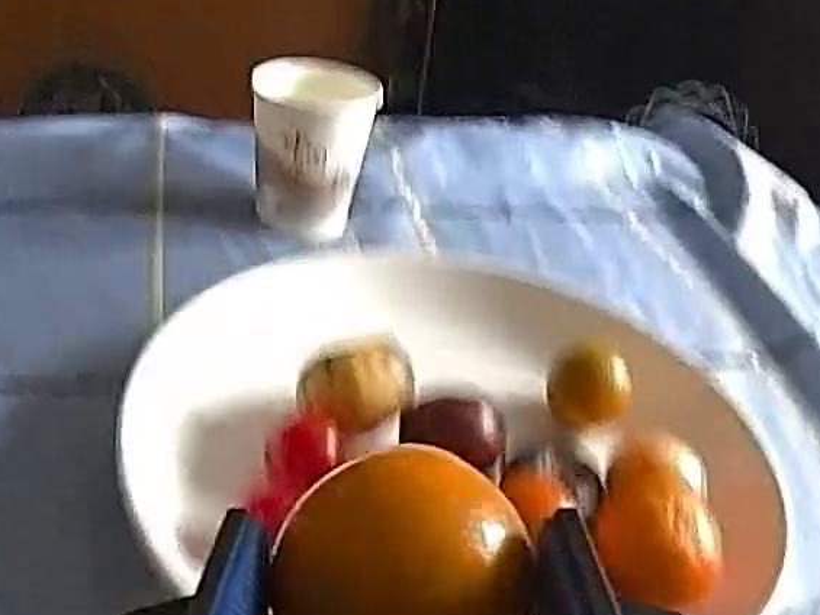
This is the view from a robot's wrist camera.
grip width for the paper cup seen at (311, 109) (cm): 6
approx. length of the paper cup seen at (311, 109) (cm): 10
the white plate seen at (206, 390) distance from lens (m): 0.35
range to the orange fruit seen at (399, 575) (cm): 11
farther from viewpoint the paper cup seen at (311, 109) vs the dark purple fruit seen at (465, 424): paper cup
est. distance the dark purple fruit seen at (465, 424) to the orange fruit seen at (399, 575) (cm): 22
